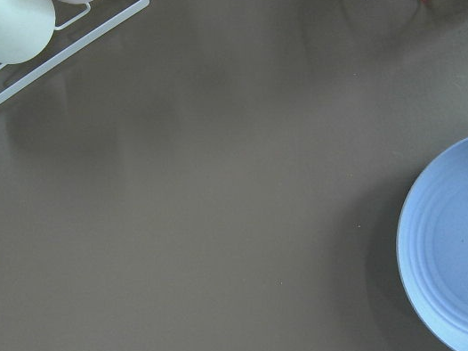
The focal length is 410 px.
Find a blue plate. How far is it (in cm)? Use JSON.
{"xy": [450, 228], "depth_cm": 41.0}
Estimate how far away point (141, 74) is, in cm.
43.3
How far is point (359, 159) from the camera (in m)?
0.420
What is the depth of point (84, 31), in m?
0.436
